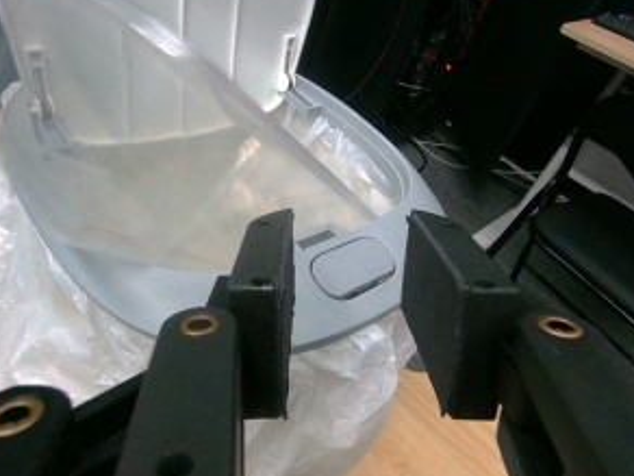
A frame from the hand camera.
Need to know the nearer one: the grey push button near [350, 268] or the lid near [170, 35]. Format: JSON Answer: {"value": "grey push button"}
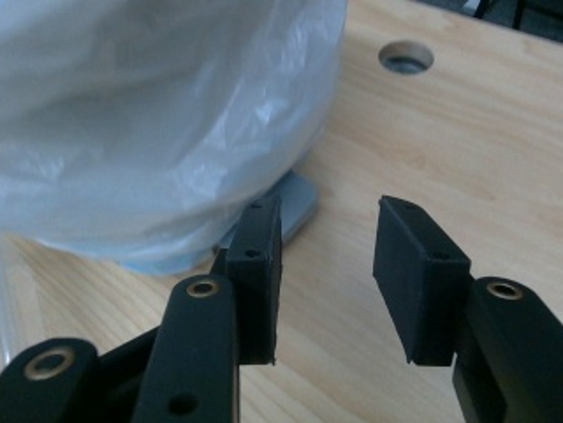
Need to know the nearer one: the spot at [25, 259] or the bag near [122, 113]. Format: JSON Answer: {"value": "bag near [122, 113]"}
